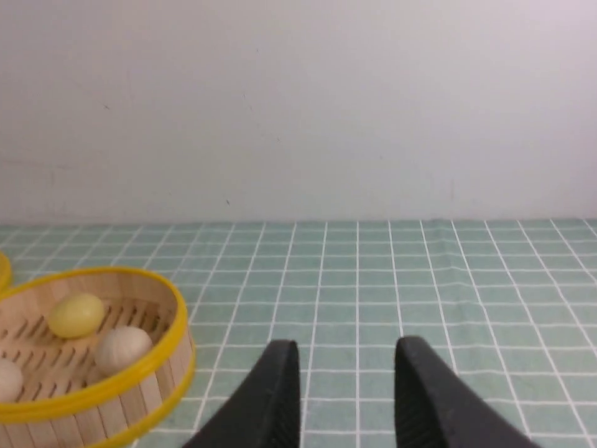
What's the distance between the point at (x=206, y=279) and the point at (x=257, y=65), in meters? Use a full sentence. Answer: The actual distance between the point at (x=206, y=279) and the point at (x=257, y=65) is close to 0.302m.
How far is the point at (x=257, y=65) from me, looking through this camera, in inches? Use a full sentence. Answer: The point at (x=257, y=65) sits 31.1in from the camera.
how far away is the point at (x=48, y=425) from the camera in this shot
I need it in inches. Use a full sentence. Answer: The range from the camera to the point at (x=48, y=425) is 18.0in.
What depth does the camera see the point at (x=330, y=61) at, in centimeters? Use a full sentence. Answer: The distance between the lens and the point at (x=330, y=61) is 77.3cm.
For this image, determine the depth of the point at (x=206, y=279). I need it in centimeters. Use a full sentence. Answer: In camera coordinates, the point at (x=206, y=279) has a depth of 75.2cm.
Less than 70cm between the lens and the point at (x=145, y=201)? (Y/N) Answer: N
